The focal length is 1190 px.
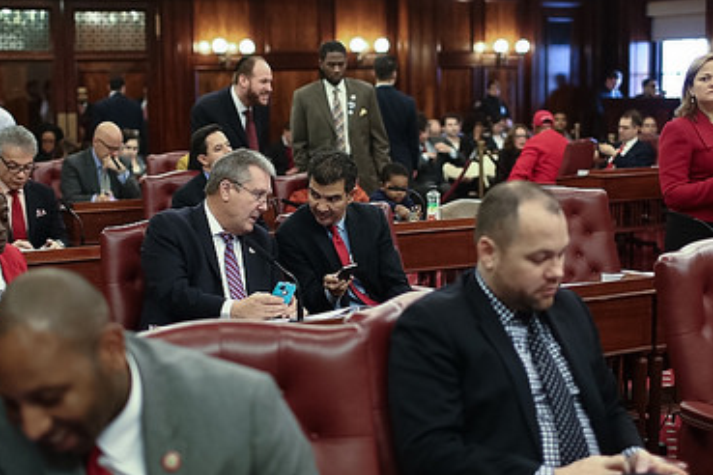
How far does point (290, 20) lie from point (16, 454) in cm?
1316

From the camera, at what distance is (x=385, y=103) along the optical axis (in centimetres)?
827

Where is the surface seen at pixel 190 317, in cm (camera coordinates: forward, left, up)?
(402, 56, -27)

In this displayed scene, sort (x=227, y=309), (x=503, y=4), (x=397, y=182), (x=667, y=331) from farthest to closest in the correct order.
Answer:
1. (x=503, y=4)
2. (x=397, y=182)
3. (x=227, y=309)
4. (x=667, y=331)

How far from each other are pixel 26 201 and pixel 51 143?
19.8 ft

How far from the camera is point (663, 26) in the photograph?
54.4ft

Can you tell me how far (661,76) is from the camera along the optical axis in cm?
1698

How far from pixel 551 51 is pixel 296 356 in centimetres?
1499

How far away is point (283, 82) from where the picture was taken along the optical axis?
1461cm

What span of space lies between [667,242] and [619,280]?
3.89 feet

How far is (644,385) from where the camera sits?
4.46 m

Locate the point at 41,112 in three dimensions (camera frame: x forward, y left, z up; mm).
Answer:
(13493, 3575, 1414)

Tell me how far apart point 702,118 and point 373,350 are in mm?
2976

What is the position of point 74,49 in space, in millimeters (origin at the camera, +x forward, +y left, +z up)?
(13521, 3204, 2139)

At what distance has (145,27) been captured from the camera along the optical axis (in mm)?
13834

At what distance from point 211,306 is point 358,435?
1670 millimetres

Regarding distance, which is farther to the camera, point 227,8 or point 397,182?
point 227,8

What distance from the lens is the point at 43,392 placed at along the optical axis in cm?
160

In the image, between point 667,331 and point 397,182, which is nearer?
point 667,331

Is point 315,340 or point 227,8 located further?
point 227,8

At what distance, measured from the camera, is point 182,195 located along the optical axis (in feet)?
18.0

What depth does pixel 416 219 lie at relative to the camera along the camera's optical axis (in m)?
6.94

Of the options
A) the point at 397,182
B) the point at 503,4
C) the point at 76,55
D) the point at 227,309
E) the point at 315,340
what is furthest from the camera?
the point at 503,4
